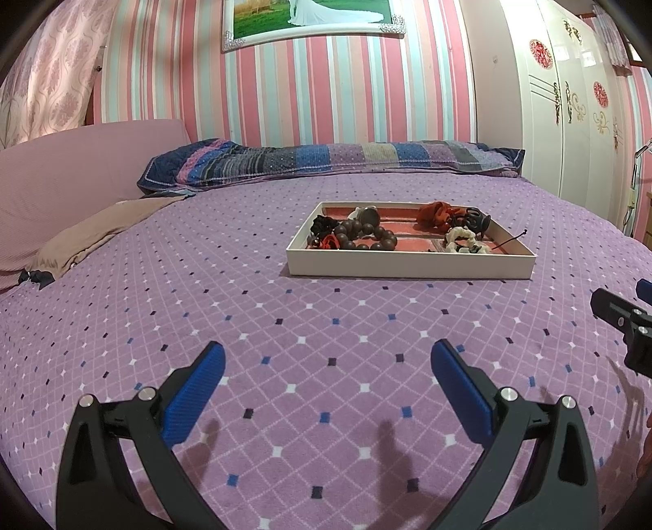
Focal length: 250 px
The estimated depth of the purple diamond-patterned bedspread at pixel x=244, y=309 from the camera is 25 centimetres.
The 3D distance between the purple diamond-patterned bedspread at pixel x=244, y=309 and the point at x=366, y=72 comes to 187 centimetres.
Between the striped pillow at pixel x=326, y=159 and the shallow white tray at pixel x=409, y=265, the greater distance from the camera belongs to the striped pillow.
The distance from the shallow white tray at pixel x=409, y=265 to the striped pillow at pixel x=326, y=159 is 98 centimetres.
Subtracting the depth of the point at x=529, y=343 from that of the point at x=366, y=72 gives 121 centimetres.
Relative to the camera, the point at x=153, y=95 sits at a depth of 119 centimetres.
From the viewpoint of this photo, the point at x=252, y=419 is 14 centimetres away.
